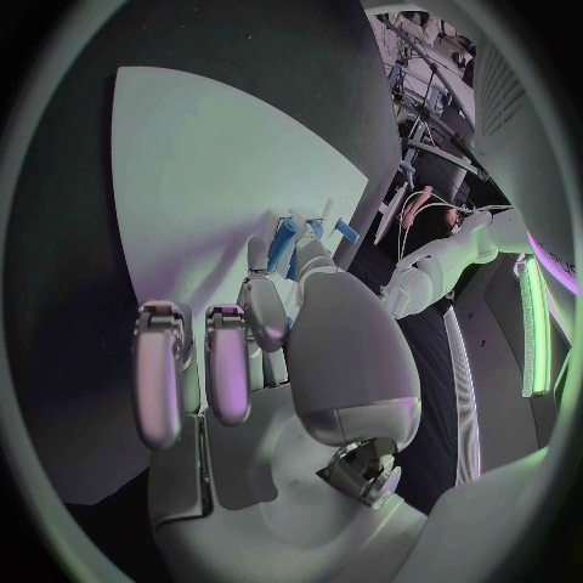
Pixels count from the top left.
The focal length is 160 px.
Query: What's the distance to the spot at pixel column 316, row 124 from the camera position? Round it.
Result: About 5 inches.
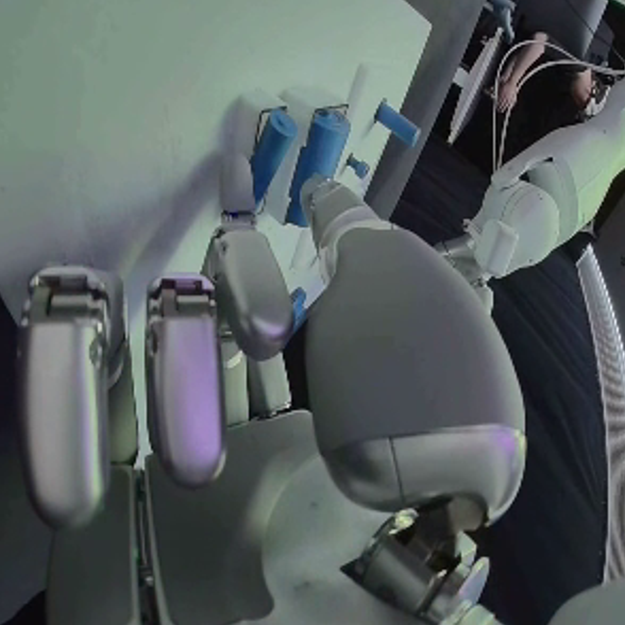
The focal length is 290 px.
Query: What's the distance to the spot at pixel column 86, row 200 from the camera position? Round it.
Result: About 3 inches.
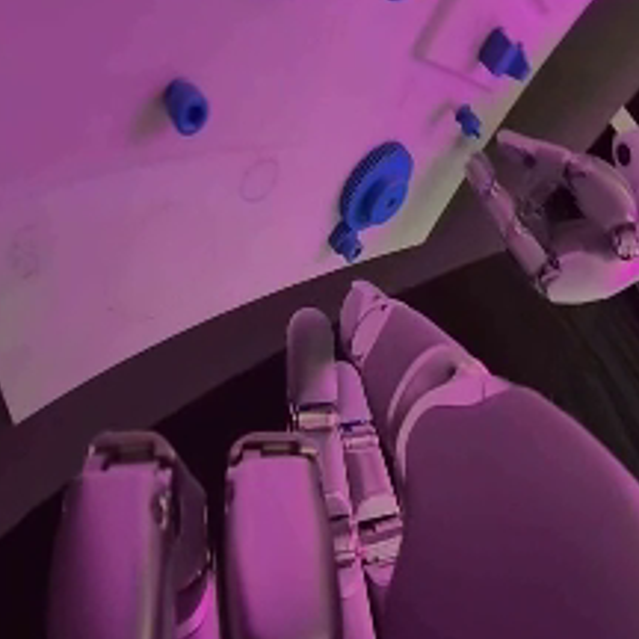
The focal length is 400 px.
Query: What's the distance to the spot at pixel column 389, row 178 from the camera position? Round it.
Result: About 11 inches.
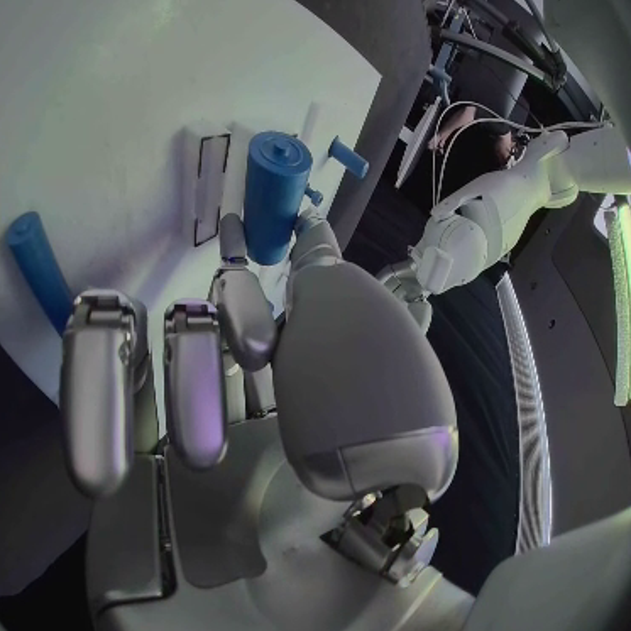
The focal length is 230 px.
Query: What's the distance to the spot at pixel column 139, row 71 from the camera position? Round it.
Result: About 2 inches.
